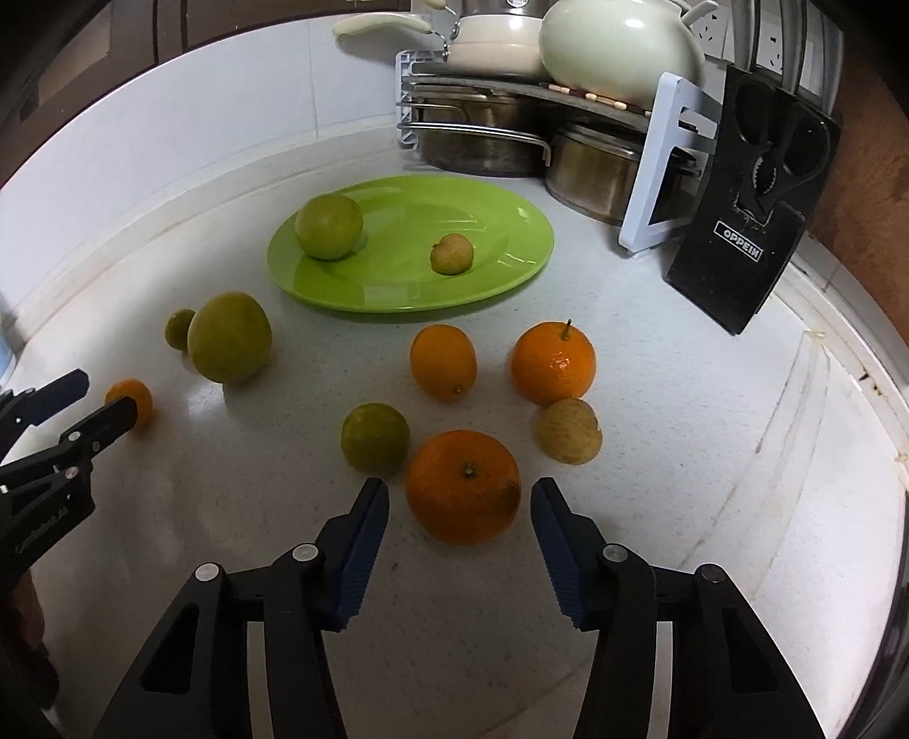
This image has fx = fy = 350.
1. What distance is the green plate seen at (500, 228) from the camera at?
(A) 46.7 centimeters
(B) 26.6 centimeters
B
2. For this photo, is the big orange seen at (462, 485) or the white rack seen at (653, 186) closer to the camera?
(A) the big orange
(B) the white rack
A
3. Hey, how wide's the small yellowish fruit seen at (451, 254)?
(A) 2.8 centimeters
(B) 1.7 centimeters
A
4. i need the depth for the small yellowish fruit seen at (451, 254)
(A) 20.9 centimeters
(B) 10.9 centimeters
A
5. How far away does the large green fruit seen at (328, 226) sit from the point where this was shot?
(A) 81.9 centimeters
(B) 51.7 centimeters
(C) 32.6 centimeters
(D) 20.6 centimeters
D
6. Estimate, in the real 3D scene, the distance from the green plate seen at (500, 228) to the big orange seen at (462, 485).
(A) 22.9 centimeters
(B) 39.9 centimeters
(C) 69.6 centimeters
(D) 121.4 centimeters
A
